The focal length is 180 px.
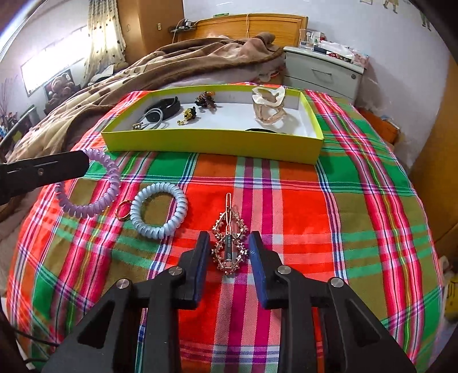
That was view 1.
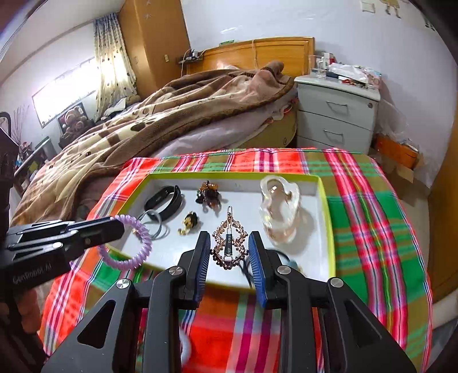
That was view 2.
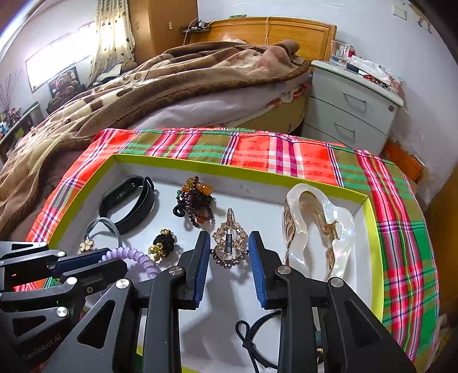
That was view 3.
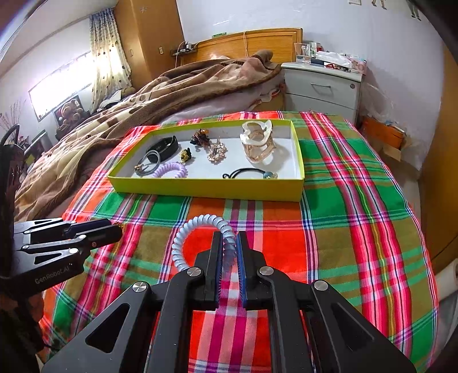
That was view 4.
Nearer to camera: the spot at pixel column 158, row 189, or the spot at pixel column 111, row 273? The spot at pixel column 111, row 273
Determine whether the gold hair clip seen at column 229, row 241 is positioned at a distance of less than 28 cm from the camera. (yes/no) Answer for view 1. Yes
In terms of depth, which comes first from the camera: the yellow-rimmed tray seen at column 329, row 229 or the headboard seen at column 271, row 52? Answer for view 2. The yellow-rimmed tray
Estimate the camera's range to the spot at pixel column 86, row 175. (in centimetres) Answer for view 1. About 17.9 cm
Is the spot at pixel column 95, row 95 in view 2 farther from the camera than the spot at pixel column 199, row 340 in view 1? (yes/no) Yes
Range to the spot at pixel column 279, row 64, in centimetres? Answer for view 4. About 76.5 cm
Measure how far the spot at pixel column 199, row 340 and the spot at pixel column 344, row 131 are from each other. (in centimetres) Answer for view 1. About 30.4 cm
